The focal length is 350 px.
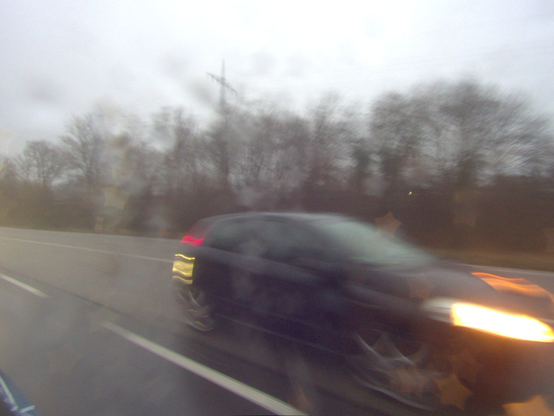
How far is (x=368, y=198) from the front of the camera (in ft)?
66.5

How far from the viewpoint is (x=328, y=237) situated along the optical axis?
462 cm

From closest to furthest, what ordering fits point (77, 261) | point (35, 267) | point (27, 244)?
point (35, 267), point (77, 261), point (27, 244)

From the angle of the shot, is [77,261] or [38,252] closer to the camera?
[77,261]

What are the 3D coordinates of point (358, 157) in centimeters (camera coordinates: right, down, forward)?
(649, -391, 2747)

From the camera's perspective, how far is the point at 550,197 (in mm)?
15288

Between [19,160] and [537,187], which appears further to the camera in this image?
[19,160]

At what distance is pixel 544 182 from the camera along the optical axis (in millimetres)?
14859

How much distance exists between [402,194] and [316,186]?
23.2 feet

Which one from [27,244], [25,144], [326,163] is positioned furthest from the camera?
[25,144]

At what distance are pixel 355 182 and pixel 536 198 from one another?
9.48 metres

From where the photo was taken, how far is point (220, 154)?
1404 inches

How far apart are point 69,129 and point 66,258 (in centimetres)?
6293

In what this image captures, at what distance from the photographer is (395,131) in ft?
82.7

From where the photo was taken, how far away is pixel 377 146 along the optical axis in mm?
28403

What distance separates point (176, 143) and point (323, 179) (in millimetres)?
17493

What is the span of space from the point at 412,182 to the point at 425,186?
41.4 inches

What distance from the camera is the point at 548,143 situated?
14127mm

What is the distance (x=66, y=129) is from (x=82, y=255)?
6214 cm

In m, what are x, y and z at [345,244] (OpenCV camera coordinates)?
(0.87, 0.46, 4.42)

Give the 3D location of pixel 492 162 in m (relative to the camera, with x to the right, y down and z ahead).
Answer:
(11.18, -2.30, 18.04)

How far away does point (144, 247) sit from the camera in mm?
14023
